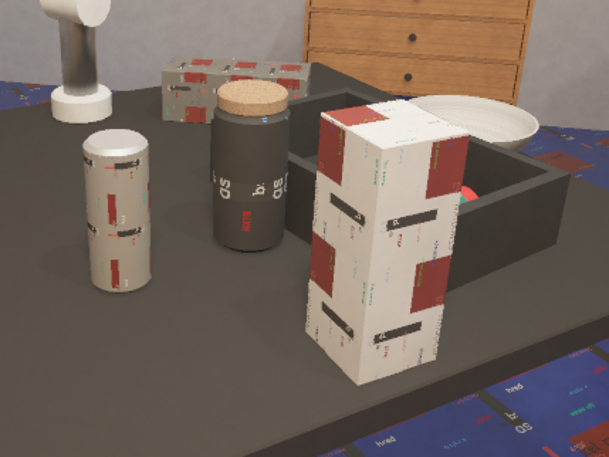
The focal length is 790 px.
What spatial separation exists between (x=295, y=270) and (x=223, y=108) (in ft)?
0.53

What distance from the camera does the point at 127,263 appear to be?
25.64 inches

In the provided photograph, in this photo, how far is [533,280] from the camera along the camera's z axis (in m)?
0.74

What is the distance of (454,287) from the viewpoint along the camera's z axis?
2.339 ft

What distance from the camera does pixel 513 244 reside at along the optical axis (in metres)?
0.75

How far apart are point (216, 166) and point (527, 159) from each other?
0.30 meters

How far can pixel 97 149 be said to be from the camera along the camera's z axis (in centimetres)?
60.5

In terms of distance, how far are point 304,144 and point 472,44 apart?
1901 mm

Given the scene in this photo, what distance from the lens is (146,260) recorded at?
0.67 meters

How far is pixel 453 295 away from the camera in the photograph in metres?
0.70

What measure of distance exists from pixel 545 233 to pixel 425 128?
0.29m

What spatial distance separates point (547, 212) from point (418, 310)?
24.0 centimetres

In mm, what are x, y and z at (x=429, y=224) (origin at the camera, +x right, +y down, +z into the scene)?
(84, -3, 552)

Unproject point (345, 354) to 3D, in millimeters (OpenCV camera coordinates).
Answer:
(29, 91, 592)

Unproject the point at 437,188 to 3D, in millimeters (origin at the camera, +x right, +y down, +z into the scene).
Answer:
(88, -28, 541)

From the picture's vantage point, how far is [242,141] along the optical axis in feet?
2.25

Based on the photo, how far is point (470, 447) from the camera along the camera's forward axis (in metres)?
1.69
